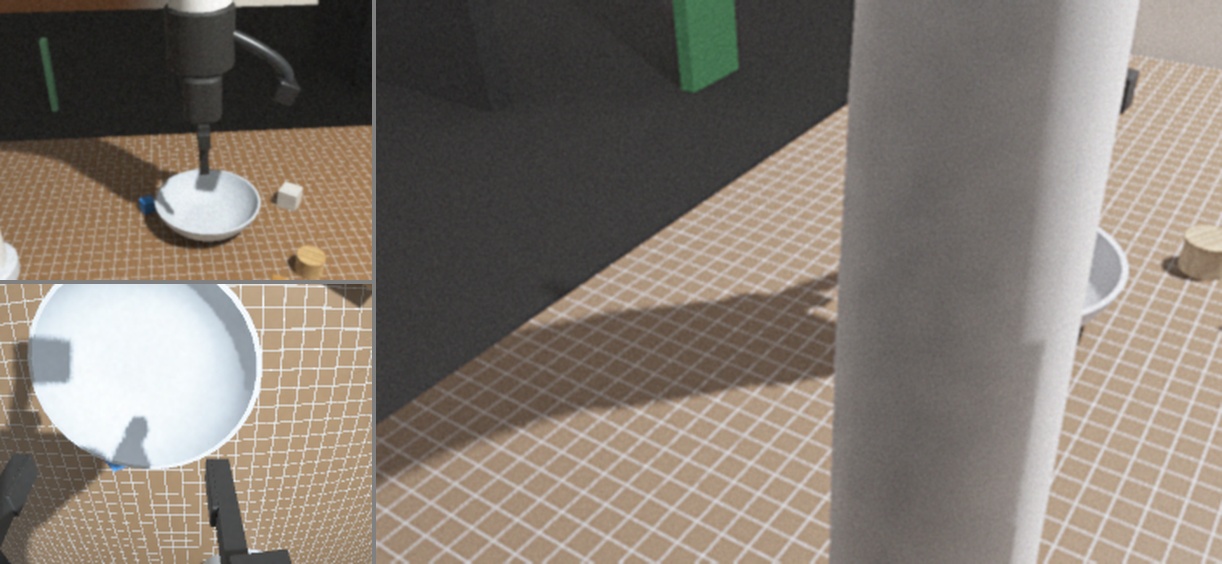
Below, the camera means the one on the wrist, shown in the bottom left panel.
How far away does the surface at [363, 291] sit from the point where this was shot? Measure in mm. roughly 179 millimetres
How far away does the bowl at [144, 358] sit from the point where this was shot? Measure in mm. roughly 206 millimetres
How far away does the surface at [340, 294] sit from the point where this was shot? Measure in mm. roughly 181 millimetres
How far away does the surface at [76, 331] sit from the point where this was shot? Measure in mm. roughly 187 millimetres
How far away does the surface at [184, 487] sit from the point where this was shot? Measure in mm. roughly 279 millimetres
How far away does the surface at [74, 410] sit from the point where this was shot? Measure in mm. roughly 207 millimetres
